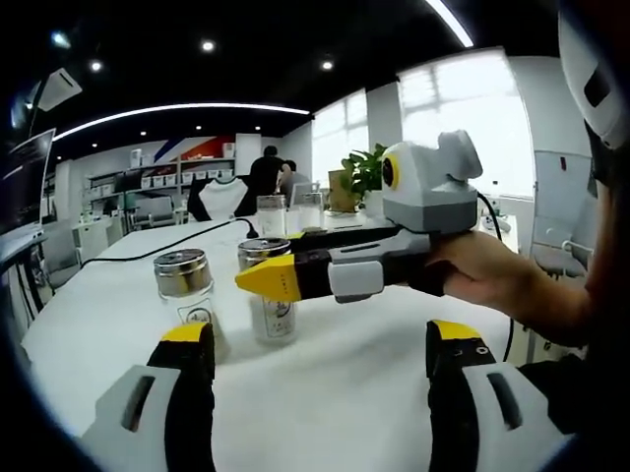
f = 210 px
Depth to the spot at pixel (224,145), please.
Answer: It's 4379 mm away.
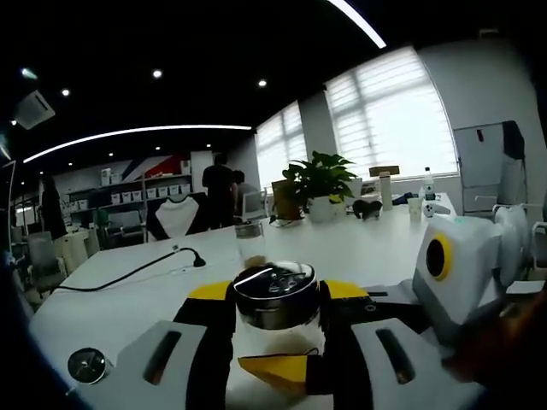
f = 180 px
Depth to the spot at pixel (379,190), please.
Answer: It's 1634 mm away.
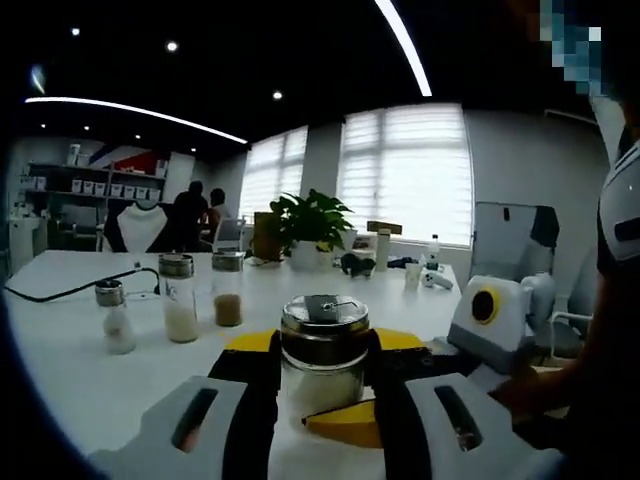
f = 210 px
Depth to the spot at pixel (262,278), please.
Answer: It's 681 mm away.
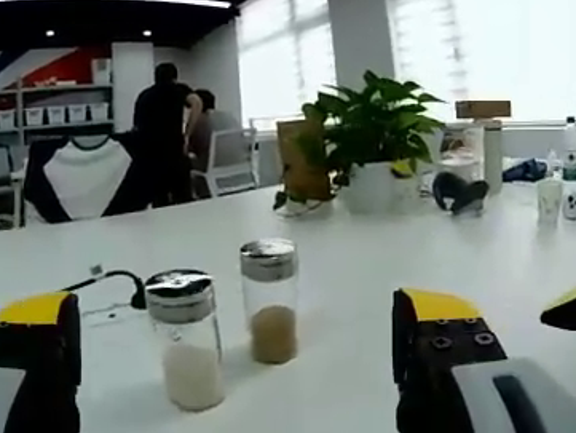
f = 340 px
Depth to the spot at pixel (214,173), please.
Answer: It's 2432 mm away.
